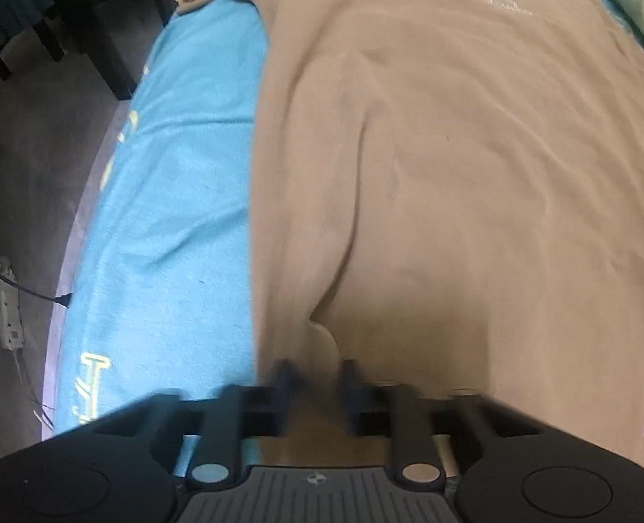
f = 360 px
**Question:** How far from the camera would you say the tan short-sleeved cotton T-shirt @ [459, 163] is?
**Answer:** 20.1 cm

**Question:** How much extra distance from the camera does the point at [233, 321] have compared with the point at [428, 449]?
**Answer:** 13.1 cm

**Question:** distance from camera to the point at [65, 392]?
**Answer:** 18.5 cm

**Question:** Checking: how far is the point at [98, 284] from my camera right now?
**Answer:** 20.2 cm

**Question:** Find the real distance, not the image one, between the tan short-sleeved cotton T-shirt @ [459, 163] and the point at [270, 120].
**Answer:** 11.5 cm

